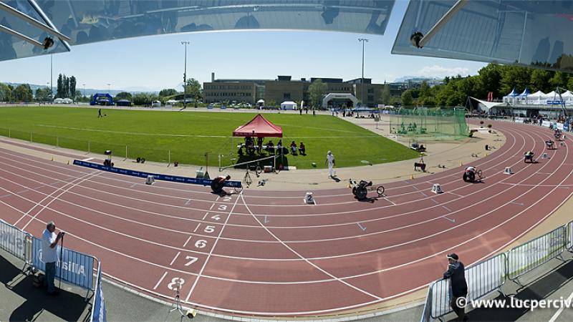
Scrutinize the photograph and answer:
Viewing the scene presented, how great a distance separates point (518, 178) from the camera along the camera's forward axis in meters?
24.1

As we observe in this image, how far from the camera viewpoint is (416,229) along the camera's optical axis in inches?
549

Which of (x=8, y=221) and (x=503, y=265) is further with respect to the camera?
(x=8, y=221)

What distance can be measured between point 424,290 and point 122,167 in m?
22.2

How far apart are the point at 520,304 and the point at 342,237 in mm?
6208

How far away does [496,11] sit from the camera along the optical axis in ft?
9.94

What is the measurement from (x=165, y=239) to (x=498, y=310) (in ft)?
32.3

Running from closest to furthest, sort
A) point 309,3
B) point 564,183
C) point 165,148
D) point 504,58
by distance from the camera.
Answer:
point 309,3 → point 504,58 → point 564,183 → point 165,148

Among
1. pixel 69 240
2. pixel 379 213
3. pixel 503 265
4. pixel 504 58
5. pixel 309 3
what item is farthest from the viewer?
pixel 379 213

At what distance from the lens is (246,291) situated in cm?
919

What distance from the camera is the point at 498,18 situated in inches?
120

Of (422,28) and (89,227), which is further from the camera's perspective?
(89,227)

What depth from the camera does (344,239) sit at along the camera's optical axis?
42.3 feet

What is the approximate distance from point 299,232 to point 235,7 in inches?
459

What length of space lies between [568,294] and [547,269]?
1376 mm

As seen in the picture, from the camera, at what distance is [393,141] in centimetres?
4091

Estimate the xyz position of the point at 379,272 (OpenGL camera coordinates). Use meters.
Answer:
(2.62, -3.16, -10.40)

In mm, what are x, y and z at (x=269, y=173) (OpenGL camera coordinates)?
(-1124, -837, -24625)

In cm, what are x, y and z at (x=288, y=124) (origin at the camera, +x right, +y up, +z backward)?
(26, 536, -5353)

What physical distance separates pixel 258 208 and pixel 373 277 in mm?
7483

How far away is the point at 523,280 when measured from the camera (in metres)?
8.65

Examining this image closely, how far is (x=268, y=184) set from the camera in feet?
70.5
